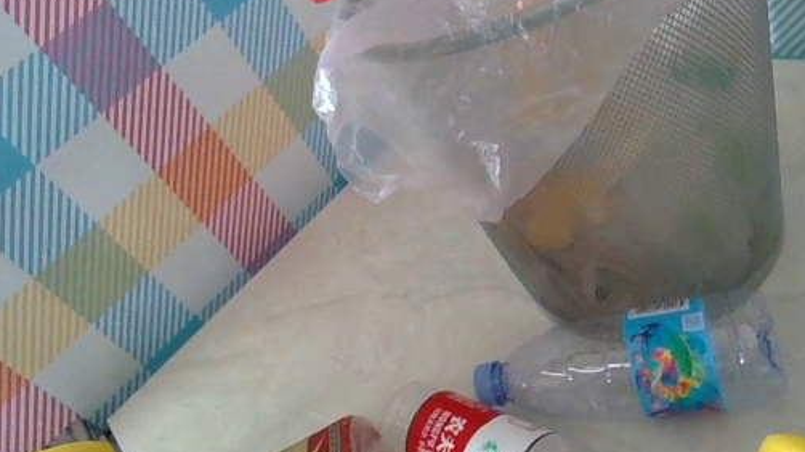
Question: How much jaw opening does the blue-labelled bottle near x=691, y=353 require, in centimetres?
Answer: 6.8

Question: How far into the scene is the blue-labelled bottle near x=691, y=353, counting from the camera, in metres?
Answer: 0.367

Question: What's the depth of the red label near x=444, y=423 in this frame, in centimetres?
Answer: 41.3

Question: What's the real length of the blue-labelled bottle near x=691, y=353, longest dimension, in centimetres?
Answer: 19.2

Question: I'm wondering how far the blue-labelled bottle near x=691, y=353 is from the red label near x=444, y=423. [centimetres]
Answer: 16.0

